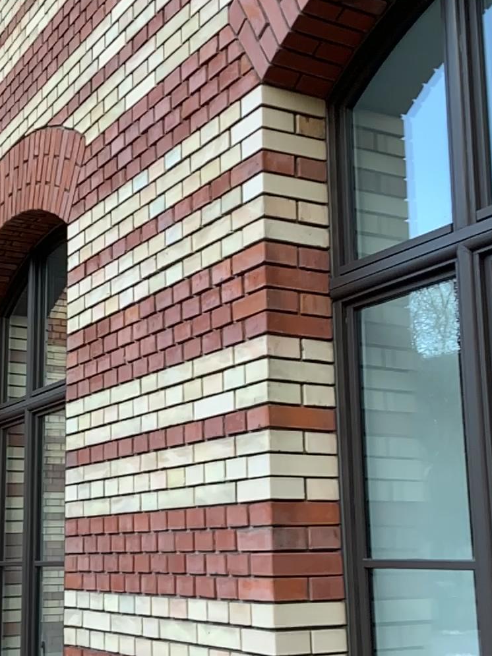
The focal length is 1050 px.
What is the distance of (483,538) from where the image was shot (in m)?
2.54

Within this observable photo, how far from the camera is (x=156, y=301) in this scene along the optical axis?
12.1 ft

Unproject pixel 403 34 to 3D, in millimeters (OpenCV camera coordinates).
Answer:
(466, -869, 3149)

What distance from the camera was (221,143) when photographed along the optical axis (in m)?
3.38

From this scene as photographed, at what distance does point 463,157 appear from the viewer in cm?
327

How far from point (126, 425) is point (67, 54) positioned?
188 centimetres

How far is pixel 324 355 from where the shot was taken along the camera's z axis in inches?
119

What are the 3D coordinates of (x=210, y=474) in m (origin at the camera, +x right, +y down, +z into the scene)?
(-0.11, 0.46, 3.25)

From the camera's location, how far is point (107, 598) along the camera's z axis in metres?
3.83

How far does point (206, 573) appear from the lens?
323 cm

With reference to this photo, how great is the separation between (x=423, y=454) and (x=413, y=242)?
732mm

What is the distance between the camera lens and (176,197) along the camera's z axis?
3.62m

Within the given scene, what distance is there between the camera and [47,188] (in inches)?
191

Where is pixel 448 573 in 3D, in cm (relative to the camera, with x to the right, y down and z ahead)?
(62, 76, 326)

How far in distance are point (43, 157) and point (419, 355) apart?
2.31 m
